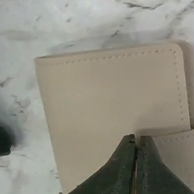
Q1. Depth reading at the surface at (185,63)?
[A] 11 inches [B] 6 inches [C] 20 inches
A1. B

Q2. Could you estimate how far the surface at (60,108) is from the camera?
[A] 7 inches [B] 4 inches [C] 2 inches
A2. A

Q3. What's the camera's distance to the surface at (156,69)?
[A] 6 inches [B] 12 inches
A3. A

Q4. The surface at (184,20) vs the surface at (50,34): is the first one nearer the camera?
[A] No [B] Yes
A4. B

Q5. Estimate the distance that separates the surface at (184,20) and the surface at (60,108).
[A] 7 inches [B] 3 inches [C] 5 inches
A5. B

Q6. How far apart, point to point, are the surface at (50,34) and the surface at (137,92)? A rough figure will do.
A6. 2 inches

Q7. From the camera, how far is the surface at (137,92)?
[A] 12 inches [B] 3 inches [C] 6 inches
A7. C

Q8. How far into the scene is the surface at (110,15), counting from the camera?
[A] 4 inches [B] 6 inches [C] 3 inches
A8. B

